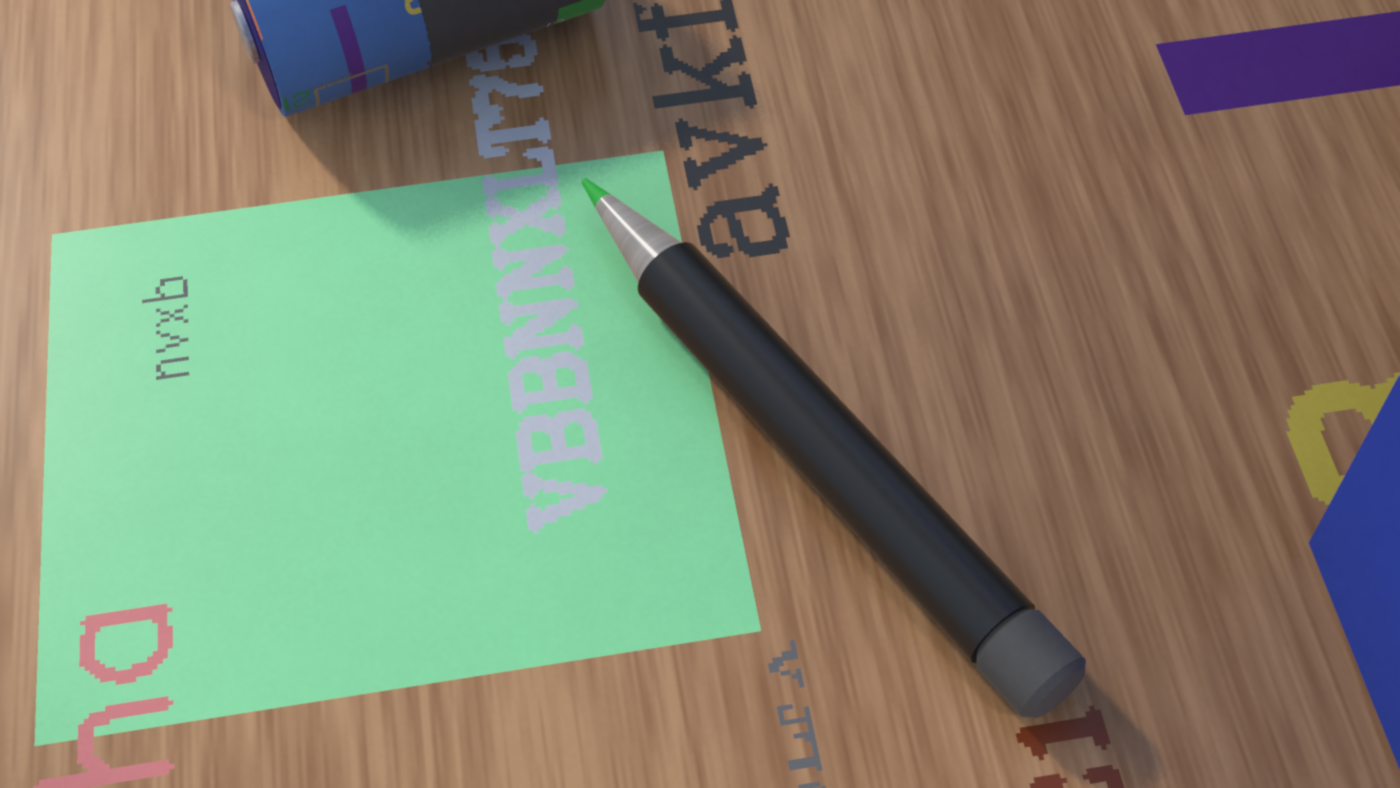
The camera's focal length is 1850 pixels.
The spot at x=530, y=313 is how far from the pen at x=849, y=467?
around 52 millimetres
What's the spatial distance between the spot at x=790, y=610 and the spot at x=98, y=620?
around 85 millimetres
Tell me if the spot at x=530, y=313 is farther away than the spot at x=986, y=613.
yes
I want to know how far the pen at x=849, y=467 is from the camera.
around 225 millimetres
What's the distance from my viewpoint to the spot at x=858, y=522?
around 224 millimetres
